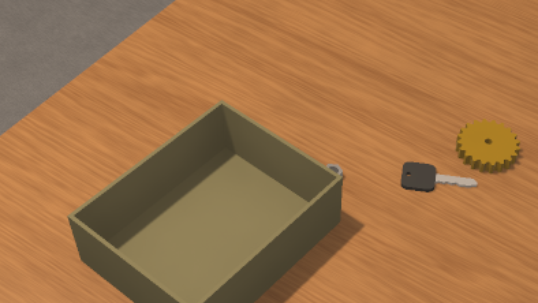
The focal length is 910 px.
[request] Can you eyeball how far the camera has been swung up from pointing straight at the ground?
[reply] Approximately 43 degrees
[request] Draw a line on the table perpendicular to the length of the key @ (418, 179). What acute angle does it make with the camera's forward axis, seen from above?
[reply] Approximately 11 degrees
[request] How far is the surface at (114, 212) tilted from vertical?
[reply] Approximately 0 degrees
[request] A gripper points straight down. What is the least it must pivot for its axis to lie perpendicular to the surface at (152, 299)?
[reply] Approximately 90 degrees
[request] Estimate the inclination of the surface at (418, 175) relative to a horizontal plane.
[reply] Approximately 1 degree
